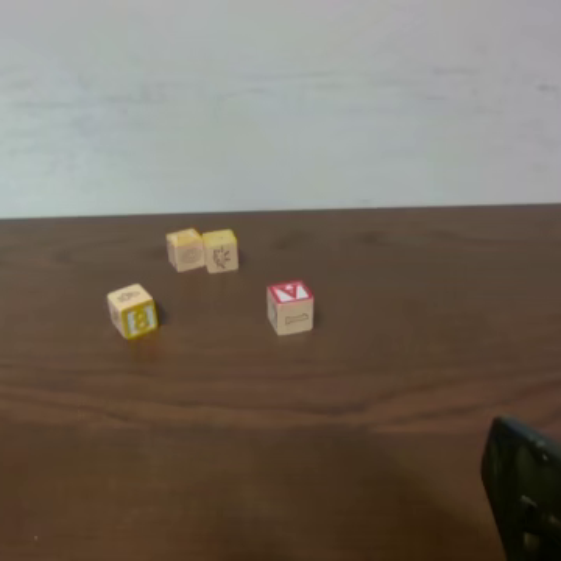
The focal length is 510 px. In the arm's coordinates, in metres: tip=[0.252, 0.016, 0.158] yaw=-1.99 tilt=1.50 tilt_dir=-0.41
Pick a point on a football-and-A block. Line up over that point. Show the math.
Football-and-A block: at (218, 240)
Where the gripper would land: below the image
Offset right in the image ≈ -0.019 m
Offset up in the image ≈ 0.371 m
Image right, in the arm's axes = (cos(yaw), sin(yaw)) = (cos(-1.99), sin(-1.99)) = (-0.407, -0.913)
Image up, in the arm's axes = (-sin(yaw), cos(yaw)) = (0.913, -0.407)
Move = offset right × image right + offset up × image up = -0.019 × (-0.407, -0.913) + 0.371 × (0.913, -0.407) = (0.346, -0.134) m
Goal = tip + move = (0.252, 0.016) + (0.346, -0.134) = (0.598, -0.118) m
Length of the move = √(0.346² + (-0.134)²) = 0.371 m
Already lined up (within 0.02 m)? 0.371 ≥ 0.02, so no
